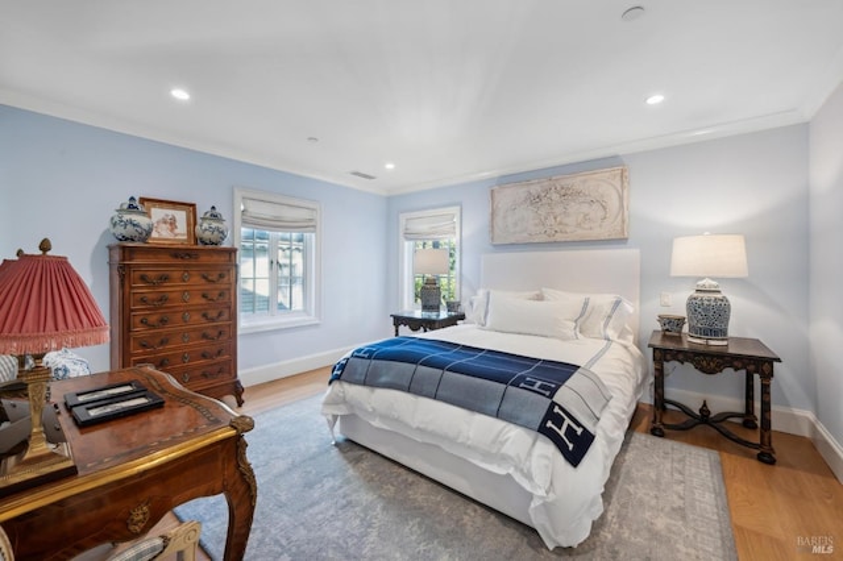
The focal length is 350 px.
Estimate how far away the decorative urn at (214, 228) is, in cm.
310.4
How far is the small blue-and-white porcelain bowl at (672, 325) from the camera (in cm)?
288.1
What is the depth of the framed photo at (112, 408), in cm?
127.1
